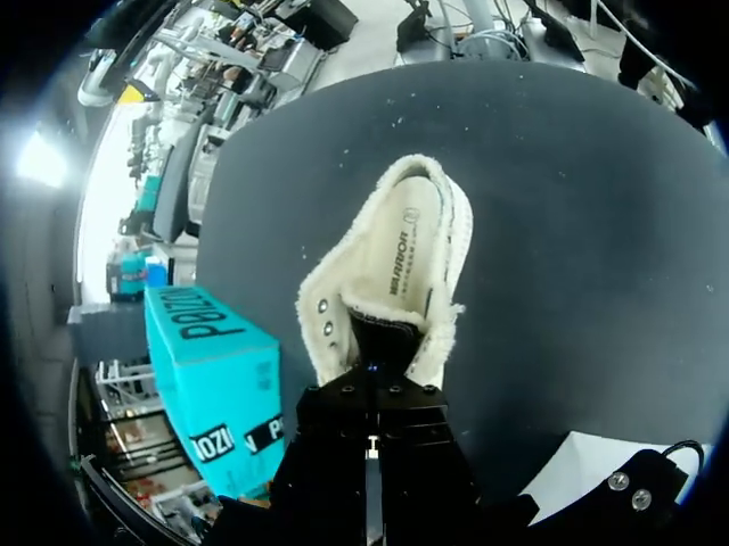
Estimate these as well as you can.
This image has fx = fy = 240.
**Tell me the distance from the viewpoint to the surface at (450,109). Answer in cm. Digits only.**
18.7

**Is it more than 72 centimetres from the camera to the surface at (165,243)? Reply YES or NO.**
YES

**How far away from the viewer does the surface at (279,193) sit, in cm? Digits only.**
31.8

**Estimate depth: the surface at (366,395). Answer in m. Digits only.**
0.082

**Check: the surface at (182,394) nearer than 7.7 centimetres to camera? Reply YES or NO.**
NO

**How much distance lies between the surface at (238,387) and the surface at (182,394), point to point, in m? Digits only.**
0.081

